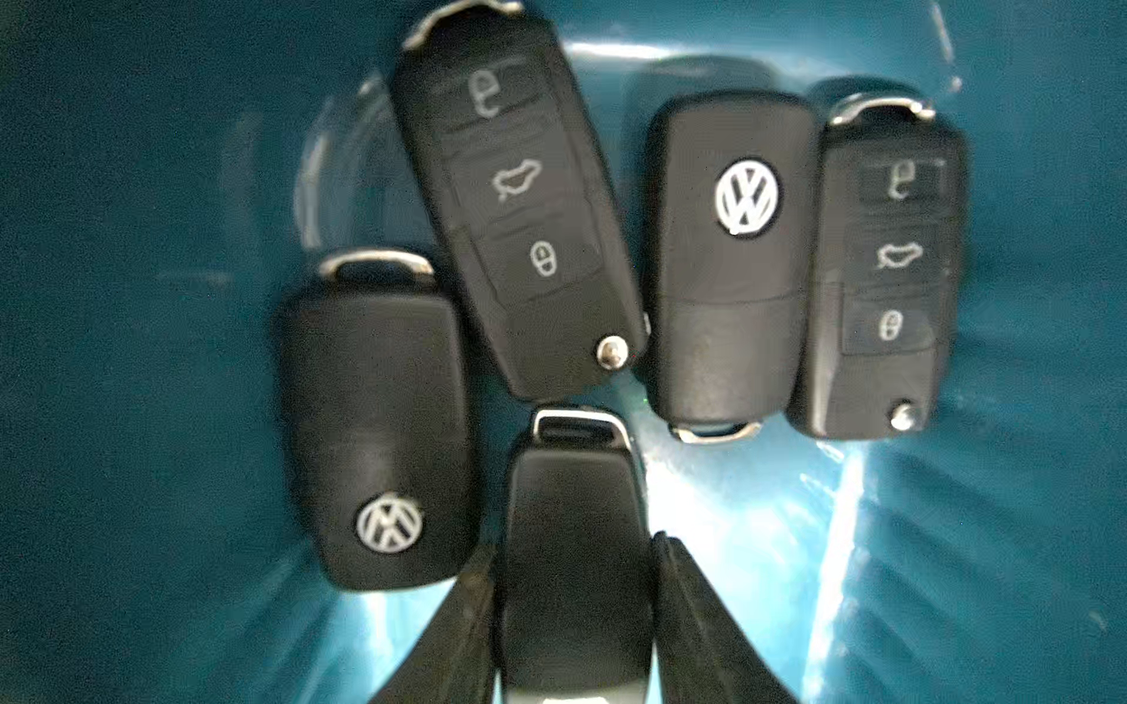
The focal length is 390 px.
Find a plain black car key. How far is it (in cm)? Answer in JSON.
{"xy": [894, 162], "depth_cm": 7.4}
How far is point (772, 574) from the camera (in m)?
0.113
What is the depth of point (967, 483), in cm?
8.7
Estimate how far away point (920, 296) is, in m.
0.079
